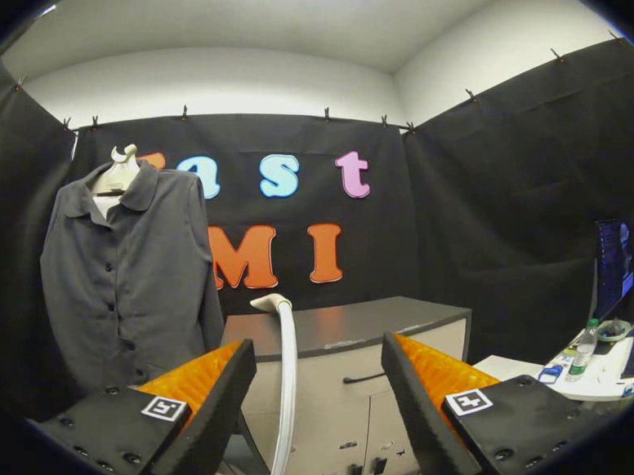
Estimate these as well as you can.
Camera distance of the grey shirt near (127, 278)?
0.470 m
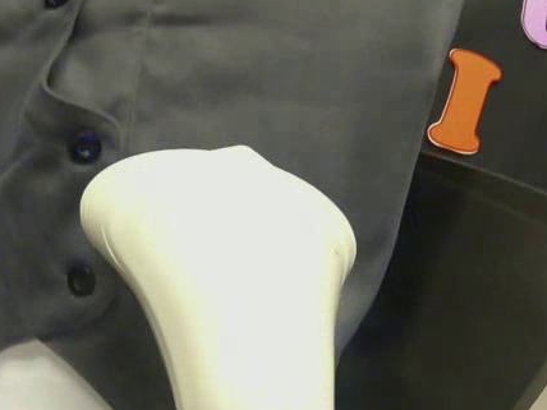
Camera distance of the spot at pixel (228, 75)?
0.210 m
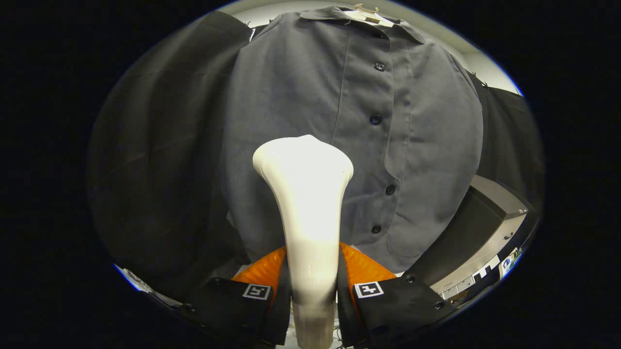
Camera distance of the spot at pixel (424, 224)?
0.226 m
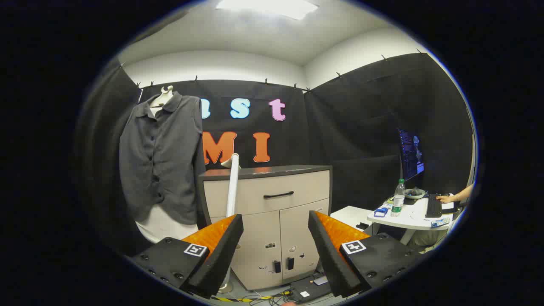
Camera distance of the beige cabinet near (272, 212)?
0.519 m
